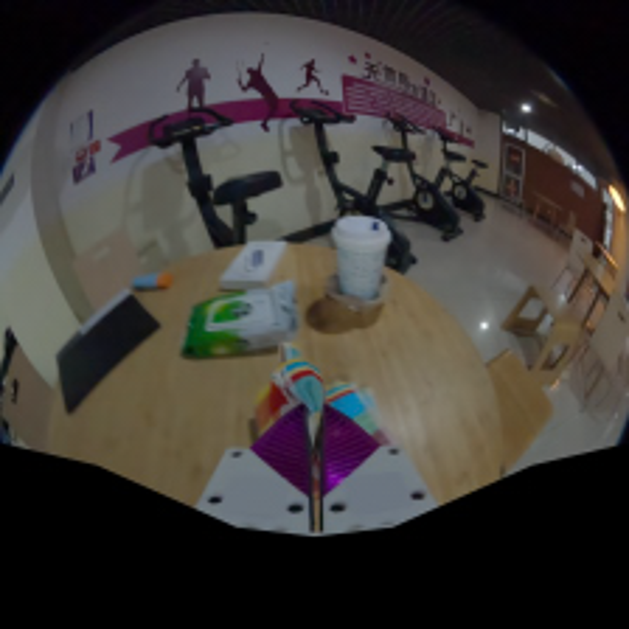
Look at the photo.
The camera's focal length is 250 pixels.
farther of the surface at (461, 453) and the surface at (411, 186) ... The surface at (411, 186)
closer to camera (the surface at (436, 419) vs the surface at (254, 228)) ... The surface at (436, 419)
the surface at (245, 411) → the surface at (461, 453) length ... 29.1 centimetres
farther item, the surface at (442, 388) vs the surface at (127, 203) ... The surface at (127, 203)
